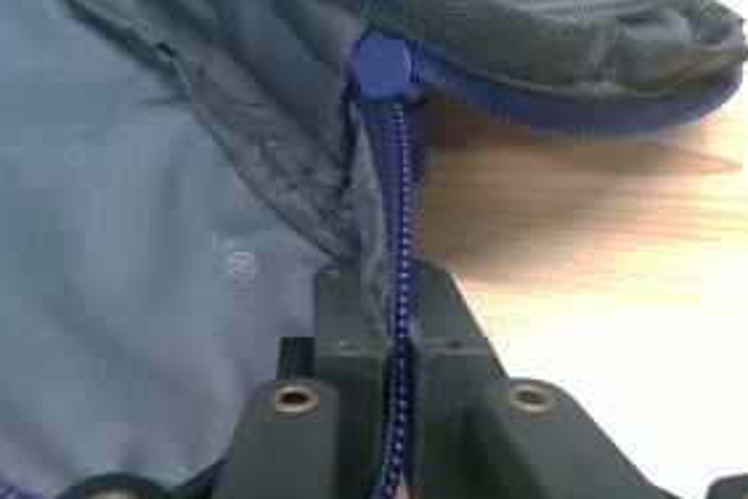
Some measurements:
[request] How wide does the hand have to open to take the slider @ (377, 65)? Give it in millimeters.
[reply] 10 millimeters wide.
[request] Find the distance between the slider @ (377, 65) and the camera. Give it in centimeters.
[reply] I'd say 9.3 centimeters.
